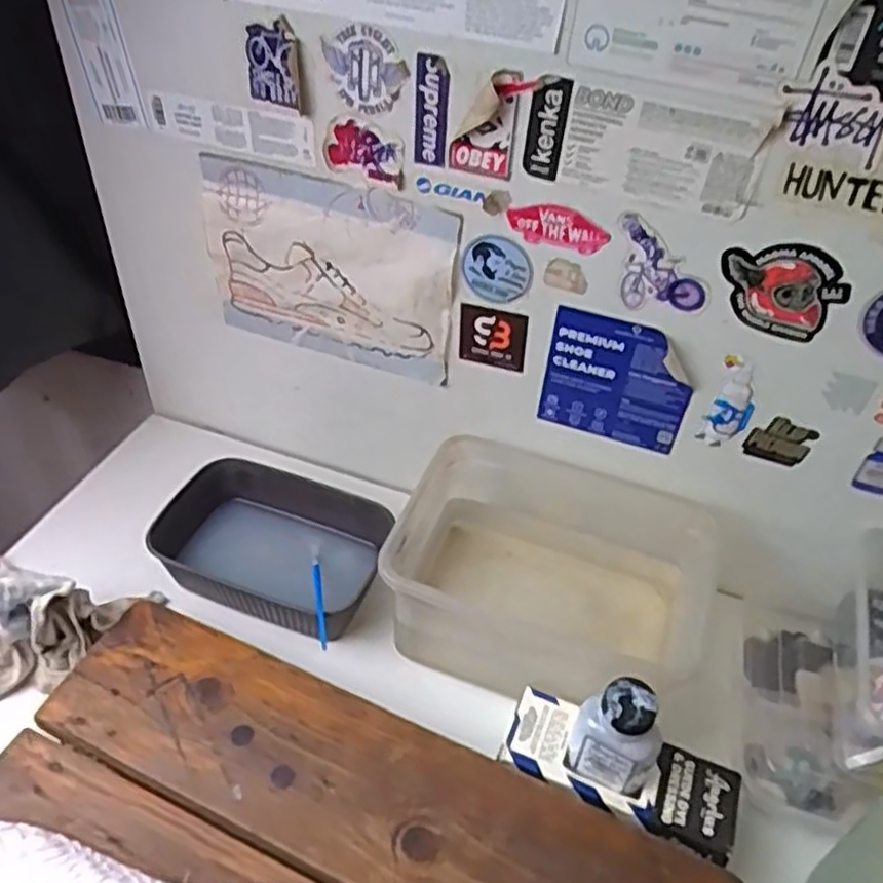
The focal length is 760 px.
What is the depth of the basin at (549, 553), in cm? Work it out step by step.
Endpoints: (388, 536), (705, 635)
Physical size ≈ 23.8 cm
Apparent size = √((705 − 388)² + (635 − 536)²) = 332 px
Depth = focal length × physical size ÷ apparent size = 760 × 23.8 ÷ 332 = 54.5 cm
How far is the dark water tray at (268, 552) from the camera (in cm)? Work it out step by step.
Endpoints: (165, 506), (372, 582)
Physical size ≈ 17.0 cm
Apparent size = √((372 − 165)² + (582 − 506)²) = 221 px
Depth = focal length × physical size ÷ apparent size = 760 × 17.0 ÷ 221 = 58.5 cm
